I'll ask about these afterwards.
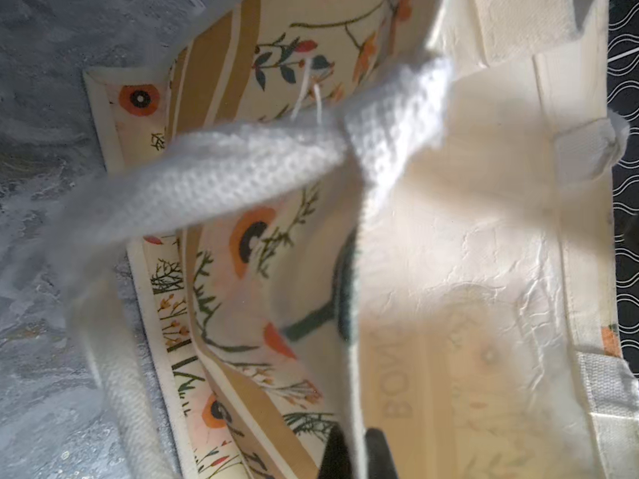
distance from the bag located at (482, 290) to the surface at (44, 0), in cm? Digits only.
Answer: 36.1
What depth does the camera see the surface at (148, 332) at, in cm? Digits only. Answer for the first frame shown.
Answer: 29.2
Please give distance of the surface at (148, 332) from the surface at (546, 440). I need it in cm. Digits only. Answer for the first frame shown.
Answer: 28.1
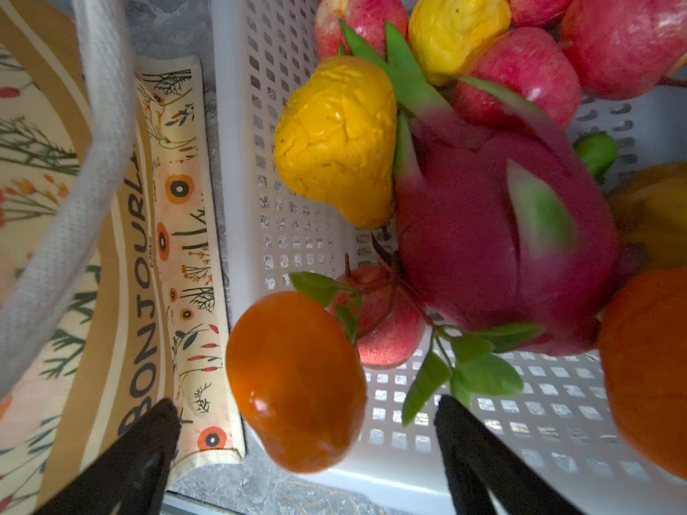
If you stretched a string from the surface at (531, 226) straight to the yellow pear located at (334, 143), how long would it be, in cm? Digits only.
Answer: 8.1
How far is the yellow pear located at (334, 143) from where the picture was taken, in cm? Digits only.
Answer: 12.5
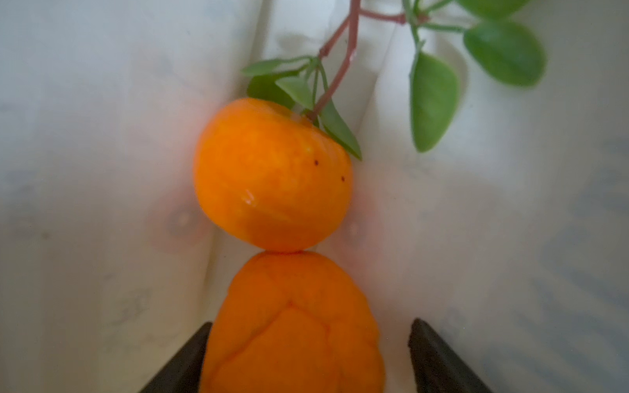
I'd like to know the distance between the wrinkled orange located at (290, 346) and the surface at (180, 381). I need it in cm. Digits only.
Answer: 3.3
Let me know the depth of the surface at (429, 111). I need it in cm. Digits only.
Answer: 8.6
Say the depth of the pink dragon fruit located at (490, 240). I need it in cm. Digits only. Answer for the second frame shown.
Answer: 12.2
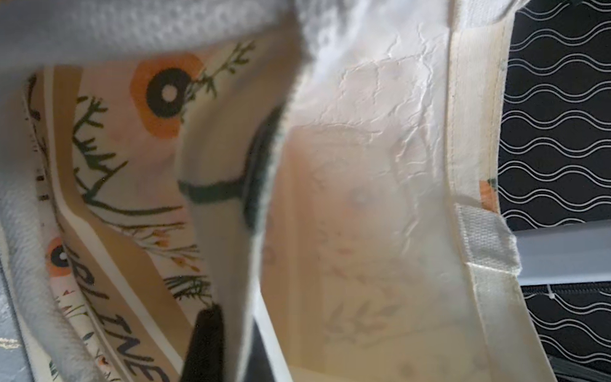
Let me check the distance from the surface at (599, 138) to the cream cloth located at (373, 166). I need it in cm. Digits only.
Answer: 64.0
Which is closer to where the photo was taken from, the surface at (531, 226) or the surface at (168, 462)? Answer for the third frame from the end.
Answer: surface at (168, 462)
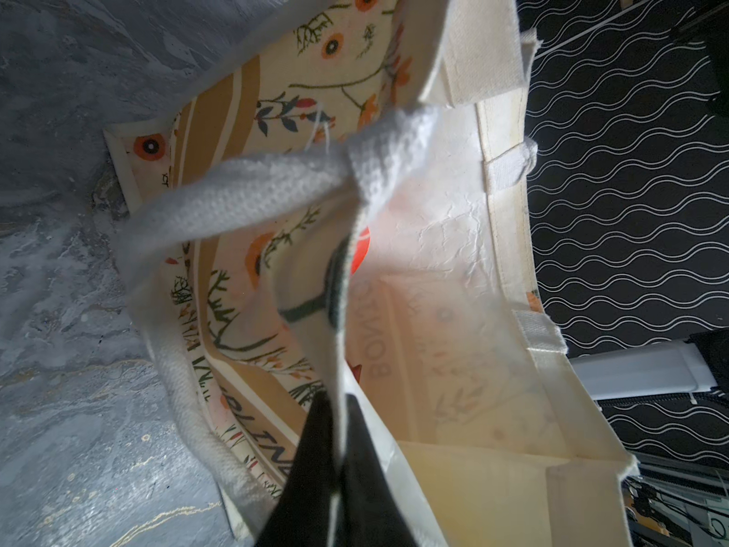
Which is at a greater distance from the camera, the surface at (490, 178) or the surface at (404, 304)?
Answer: surface at (404, 304)
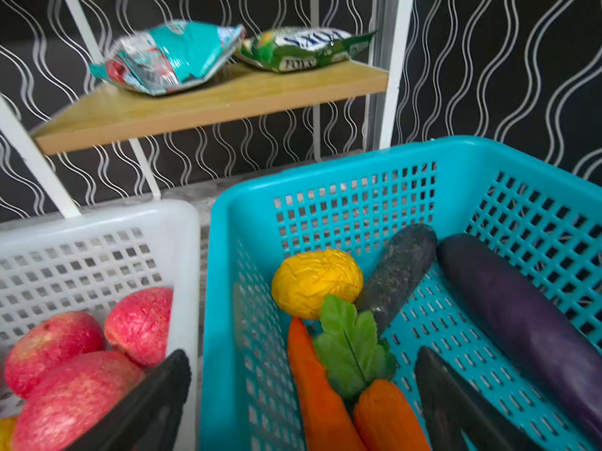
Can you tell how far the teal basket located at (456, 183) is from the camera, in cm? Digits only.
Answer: 25.5
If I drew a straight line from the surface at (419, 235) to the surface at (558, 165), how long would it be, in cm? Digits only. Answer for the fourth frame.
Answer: 63.4
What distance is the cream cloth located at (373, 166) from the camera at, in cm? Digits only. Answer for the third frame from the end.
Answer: 26.4
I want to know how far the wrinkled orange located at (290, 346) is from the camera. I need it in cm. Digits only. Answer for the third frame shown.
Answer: 6.3
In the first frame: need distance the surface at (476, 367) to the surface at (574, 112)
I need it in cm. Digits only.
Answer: 16.3
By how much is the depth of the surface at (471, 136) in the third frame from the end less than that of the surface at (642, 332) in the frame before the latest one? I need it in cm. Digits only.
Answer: 41.3
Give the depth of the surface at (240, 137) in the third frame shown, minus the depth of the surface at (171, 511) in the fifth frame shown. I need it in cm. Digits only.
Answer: -16.7
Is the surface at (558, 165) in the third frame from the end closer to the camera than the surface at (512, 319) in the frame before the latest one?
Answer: no
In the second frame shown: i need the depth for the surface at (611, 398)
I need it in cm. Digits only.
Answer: 11.7
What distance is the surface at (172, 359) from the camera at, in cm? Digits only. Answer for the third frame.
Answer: 7.7
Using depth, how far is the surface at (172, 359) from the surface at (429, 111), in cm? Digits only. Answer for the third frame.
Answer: 10.7
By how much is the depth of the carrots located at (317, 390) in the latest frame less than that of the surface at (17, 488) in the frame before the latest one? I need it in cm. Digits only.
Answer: 2.5
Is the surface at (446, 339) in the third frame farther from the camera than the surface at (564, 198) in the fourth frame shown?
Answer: no
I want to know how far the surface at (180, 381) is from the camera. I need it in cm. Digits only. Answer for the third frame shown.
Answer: 7.1
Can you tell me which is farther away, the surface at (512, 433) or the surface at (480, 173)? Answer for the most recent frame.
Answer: surface at (480, 173)
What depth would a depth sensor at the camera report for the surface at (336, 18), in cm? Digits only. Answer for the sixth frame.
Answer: 39.6
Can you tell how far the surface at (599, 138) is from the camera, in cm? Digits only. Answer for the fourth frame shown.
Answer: 73.9
